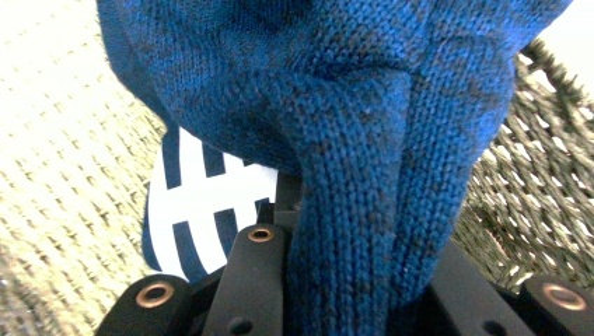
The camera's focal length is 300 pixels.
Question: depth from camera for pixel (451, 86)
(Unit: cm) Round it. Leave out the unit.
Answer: 7

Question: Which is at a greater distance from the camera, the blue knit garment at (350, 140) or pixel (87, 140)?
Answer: pixel (87, 140)

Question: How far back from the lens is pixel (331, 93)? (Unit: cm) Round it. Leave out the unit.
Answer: 6

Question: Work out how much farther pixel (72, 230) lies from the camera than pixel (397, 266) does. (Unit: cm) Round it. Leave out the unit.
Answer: 12

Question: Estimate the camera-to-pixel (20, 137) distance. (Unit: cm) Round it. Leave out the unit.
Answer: 19

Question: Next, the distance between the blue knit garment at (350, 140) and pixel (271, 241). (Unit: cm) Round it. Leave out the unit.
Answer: 3

